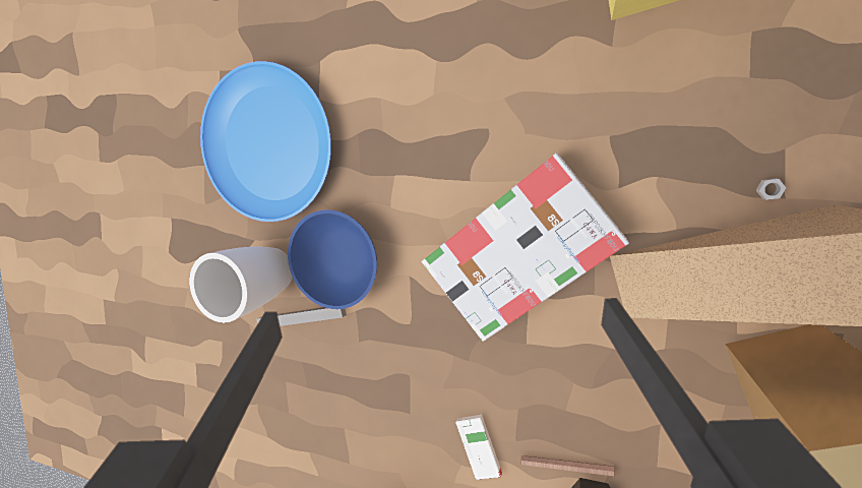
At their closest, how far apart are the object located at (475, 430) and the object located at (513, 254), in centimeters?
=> ~8 cm.
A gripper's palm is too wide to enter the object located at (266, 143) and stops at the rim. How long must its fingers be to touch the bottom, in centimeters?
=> ~1 cm.
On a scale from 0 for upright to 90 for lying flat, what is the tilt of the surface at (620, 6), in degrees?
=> ~0 deg.
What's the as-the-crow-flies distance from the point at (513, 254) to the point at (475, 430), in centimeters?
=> ~17 cm.
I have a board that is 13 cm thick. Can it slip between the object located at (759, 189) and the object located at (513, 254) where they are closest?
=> No.
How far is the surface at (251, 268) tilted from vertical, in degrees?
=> ~1 deg.
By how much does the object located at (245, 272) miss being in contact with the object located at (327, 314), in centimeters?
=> ~2 cm.
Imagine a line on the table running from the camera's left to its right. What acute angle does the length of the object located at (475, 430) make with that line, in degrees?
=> ~70 deg.
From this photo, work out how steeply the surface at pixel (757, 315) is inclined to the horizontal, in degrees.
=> ~36 deg.
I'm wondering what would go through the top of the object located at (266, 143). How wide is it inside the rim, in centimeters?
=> ~14 cm.
